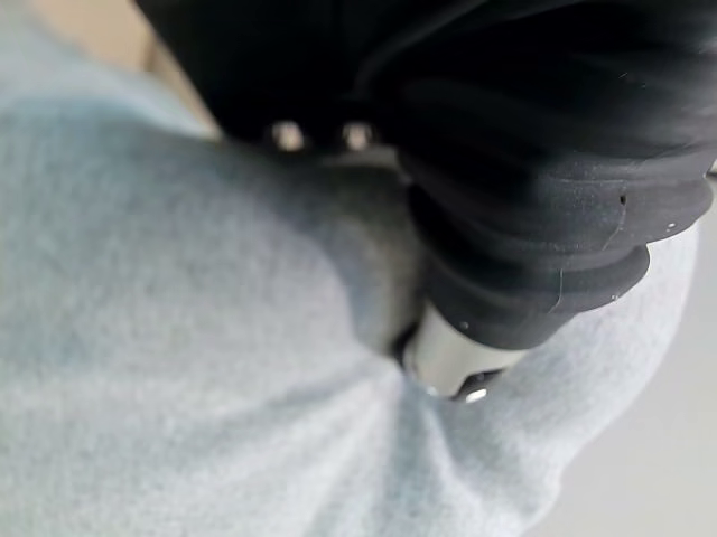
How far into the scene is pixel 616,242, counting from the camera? 6.1cm
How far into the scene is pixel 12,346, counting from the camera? 7.1cm
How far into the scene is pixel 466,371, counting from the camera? 8.5cm
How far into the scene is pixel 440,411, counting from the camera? 10.4cm
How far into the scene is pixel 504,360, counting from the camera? 7.8cm
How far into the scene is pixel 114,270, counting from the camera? 7.3cm
